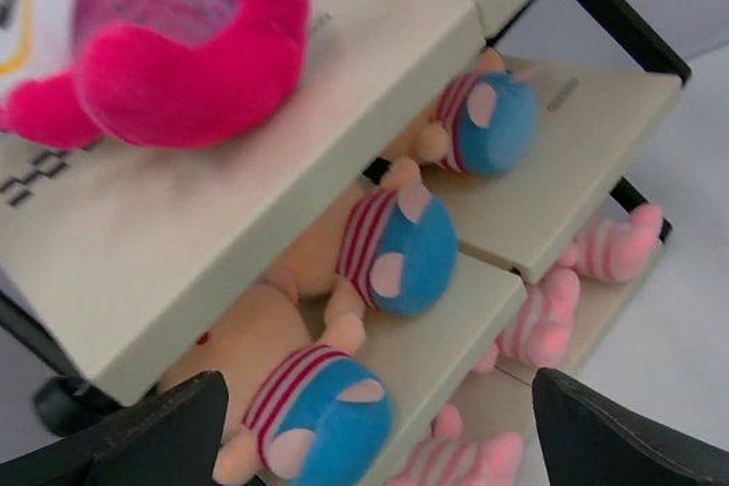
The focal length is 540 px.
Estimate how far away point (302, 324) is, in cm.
37.7
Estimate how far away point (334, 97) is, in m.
0.236
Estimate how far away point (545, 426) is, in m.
0.135
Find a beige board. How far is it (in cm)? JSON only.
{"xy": [518, 218], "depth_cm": 42.8}
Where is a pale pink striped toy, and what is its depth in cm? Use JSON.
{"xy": [609, 251], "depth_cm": 53.9}
